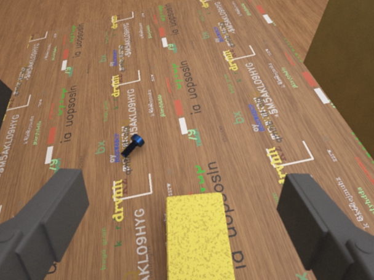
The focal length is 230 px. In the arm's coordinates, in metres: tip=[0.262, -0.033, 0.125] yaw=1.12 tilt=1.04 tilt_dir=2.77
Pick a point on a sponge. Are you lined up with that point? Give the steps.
Sponge: at (197, 238)
Spot straight below the gripper: (199, 236)
Error right in the image ≈ -0.003 m
Error up in the image ≈ -0.001 m
Image right, in the arm's axes = (cos(yaw), sin(yaw)) = (cos(1.12), sin(1.12)) = (0.436, 0.900)
Image up, in the arm's axes = (-sin(yaw), cos(yaw)) = (-0.900, 0.436)
Move = error right × image right + error up × image up = -0.003 × (0.436, 0.900) + (-0.001) × (-0.900, 0.436) = (0.000, -0.003) m
New position = tip + move = (0.262, -0.033) + (0.000, -0.003) = (0.262, -0.036) m
Distance to move = √(0.000² + (-0.003)²) = 0.003 m
Lined up (within 0.02 m)? 0.003 < 0.02, so yes
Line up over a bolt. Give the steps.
Bolt: at (133, 145)
Spot straight below the gripper: (199, 236)
Error right in the image ≈ -0.101 m
Error up in the image ≈ 0.132 m
Image right, in the arm's axes = (cos(yaw), sin(yaw)) = (cos(1.12), sin(1.12)) = (0.436, 0.900)
Image up, in the arm's axes = (-sin(yaw), cos(yaw)) = (-0.900, 0.436)
Move = error right × image right + error up × image up = -0.101 × (0.436, 0.900) + 0.132 × (-0.900, 0.436) = (-0.163, -0.033) m
New position = tip + move = (0.262, -0.033) + (-0.163, -0.033) = (0.099, -0.066) m
Distance to move = √((-0.163)² + (-0.033)²) = 0.166 m
Already lined up (within 0.02 m)? 0.166 ≥ 0.02, so no
